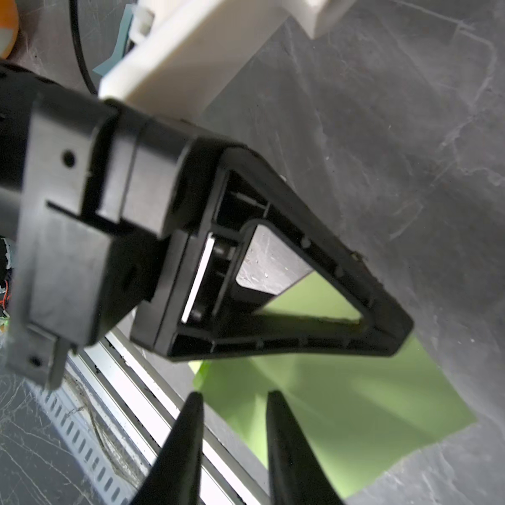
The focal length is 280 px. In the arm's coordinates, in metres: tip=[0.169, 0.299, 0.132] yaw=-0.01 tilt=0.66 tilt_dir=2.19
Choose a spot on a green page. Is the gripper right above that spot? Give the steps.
Green page: at (372, 407)
Spot straight below the gripper: (243, 389)
Error right in the picture ~ 0.045 m
Error up in the picture ~ -0.004 m
Picture right, in the arm's axes = (cos(yaw), sin(yaw)) = (cos(-0.01), sin(-0.01)) = (1.000, -0.010)
Picture up, in the arm's axes = (-sin(yaw), cos(yaw)) = (0.010, 1.000)
Move = error right * picture right + error up * picture up = 0.045 * (1.000, -0.010) + (-0.004) * (0.010, 1.000) = (0.045, -0.004) m
Goal = tip + move = (0.169, 0.299) + (0.045, -0.004) = (0.214, 0.295) m
Length of the move = sqrt(0.045**2 + (-0.004)**2) = 0.045 m
Lined up (within 0.02 m)? 0.045 >= 0.02, so no
